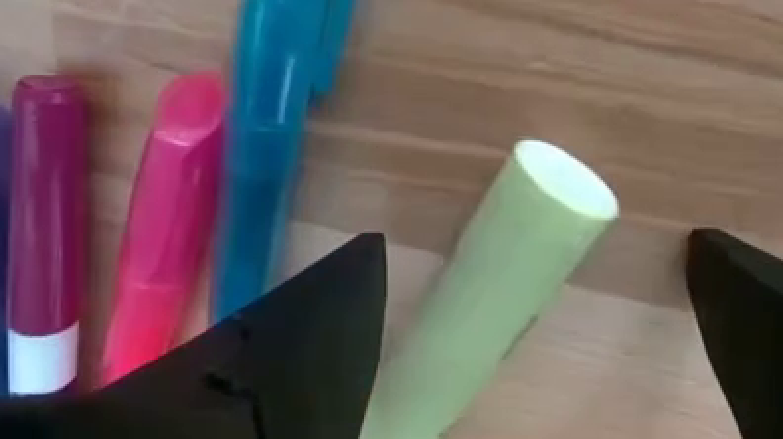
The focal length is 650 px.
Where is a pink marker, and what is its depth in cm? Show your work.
Position in the image: (182, 163)
Edge pixels: (128, 221), (207, 238)
Apparent span = sqrt((207 - 128)^2 + (238 - 221)^2) = 81 px
Physical span: about 1.3 cm
Distance = focal length * physical span / apparent span = 650 * 1.3 / 81 = 10.4 cm
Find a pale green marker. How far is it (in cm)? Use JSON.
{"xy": [546, 212], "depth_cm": 10.2}
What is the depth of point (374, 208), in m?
0.114
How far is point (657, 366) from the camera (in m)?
0.119
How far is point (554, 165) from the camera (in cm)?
10.4
